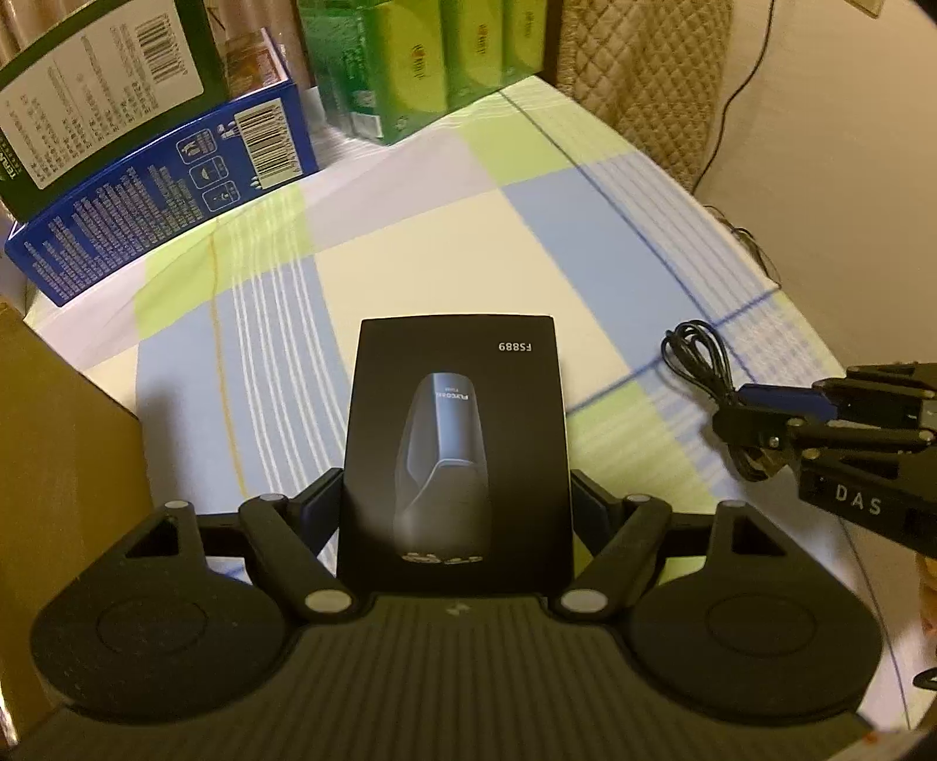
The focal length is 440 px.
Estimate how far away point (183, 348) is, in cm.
24.6
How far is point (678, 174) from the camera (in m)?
0.71
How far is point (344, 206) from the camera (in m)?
0.30
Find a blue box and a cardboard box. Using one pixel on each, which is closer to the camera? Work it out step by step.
Blue box: at (249, 146), depth ≈ 27.0 cm
Cardboard box: at (457, 471), depth ≈ 13.3 cm
Comparison: 13.3 < 27.0
Answer: cardboard box
